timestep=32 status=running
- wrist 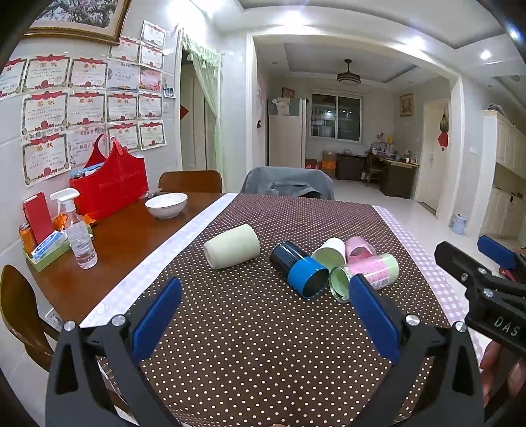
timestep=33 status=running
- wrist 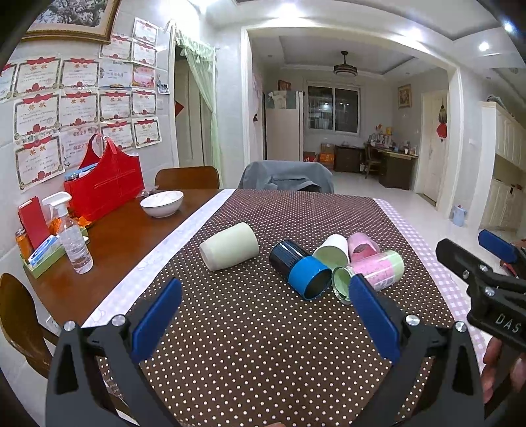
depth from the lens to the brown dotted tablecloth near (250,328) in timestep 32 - 27.6 cm
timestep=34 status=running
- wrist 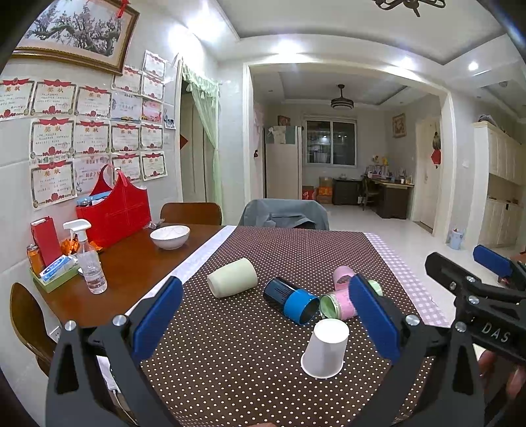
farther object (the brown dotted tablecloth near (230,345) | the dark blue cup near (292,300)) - the dark blue cup
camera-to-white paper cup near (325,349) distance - 22.7 cm
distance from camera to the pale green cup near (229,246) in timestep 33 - 37.9 cm
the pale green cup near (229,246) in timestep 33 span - 11.2 cm
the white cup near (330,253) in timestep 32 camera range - 37.0 cm
